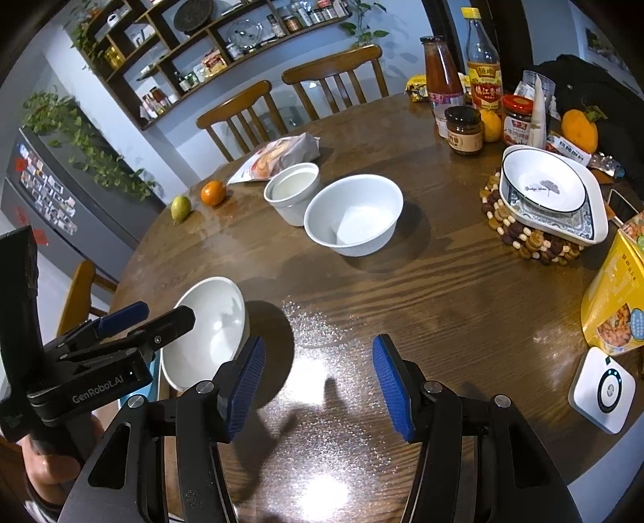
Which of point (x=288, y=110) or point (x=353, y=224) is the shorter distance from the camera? Point (x=353, y=224).
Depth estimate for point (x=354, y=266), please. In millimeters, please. Approx. 288 mm.
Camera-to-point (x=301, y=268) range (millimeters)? Approx. 319 mm.
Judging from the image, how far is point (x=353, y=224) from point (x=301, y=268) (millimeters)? Approx. 90 mm.
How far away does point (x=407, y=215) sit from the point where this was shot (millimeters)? Approx. 298 mm.
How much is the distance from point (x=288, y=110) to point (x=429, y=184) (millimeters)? Approx. 1281 mm.
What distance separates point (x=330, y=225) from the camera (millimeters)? Approx. 320 mm.
